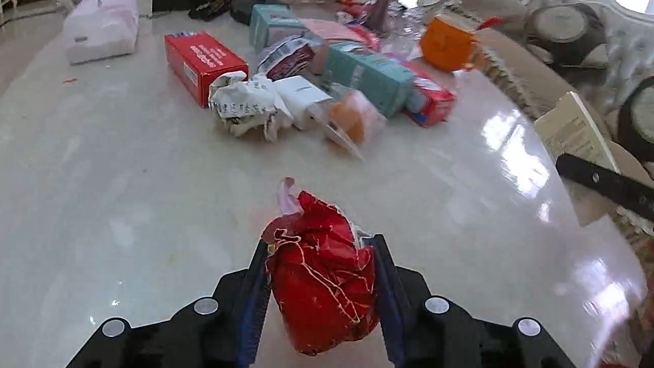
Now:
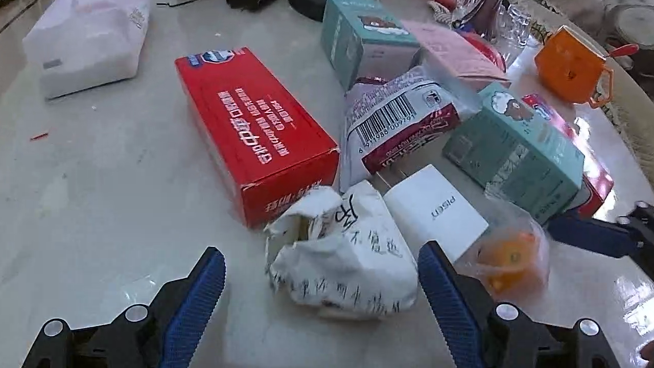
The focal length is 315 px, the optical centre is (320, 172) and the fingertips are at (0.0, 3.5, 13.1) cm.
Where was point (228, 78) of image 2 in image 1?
[194, 42]
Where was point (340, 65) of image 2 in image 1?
[258, 45]
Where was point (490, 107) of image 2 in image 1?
[339, 49]
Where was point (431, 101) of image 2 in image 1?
[298, 44]
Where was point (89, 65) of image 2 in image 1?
[104, 43]
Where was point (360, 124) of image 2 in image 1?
[263, 62]
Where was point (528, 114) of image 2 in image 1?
[369, 53]
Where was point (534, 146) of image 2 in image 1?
[367, 65]
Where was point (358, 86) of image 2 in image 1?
[264, 49]
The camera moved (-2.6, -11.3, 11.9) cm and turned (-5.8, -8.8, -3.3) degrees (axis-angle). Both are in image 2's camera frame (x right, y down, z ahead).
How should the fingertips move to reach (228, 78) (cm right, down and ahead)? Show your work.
Same point in image 1: (194, 42)
Lens distortion: too large to triangulate
Depth ≈ 15.5 cm
Right of the camera ≈ -4.8 cm
Down from the camera ≈ -4.9 cm
Offset = (right, down, depth) − fingertips = (-4.8, -4.9, 15.5) − (0.0, 3.5, 13.1) = (-4.8, -8.4, 2.4) cm
Between the fingers? no
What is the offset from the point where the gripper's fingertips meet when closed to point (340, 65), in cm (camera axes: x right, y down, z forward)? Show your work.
Same point in image 1: (258, 45)
Lens distortion: too large to triangulate
Depth ≈ 22.4 cm
Right of the camera ≈ 1.5 cm
Down from the camera ≈ -7.9 cm
Offset = (right, down, depth) − fingertips = (1.5, -7.9, 22.4) − (0.0, 3.5, 13.1) = (1.5, -11.4, 9.3) cm
Between the fingers? no
